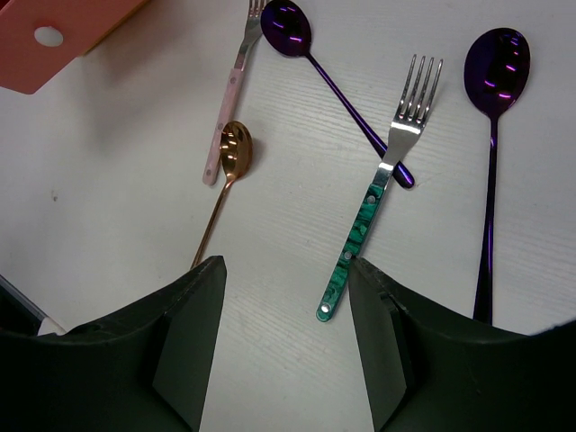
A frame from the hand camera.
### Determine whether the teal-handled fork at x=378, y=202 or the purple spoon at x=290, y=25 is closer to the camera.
The teal-handled fork.

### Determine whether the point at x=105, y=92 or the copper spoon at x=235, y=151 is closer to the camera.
The copper spoon at x=235, y=151.

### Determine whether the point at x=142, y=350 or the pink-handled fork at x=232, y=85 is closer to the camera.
The point at x=142, y=350.

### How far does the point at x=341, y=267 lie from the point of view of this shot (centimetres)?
Approximately 27.5 centimetres.

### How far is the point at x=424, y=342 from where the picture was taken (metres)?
Approximately 0.065 metres.

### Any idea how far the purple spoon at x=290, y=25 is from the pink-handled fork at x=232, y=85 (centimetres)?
Approximately 7.6 centimetres.

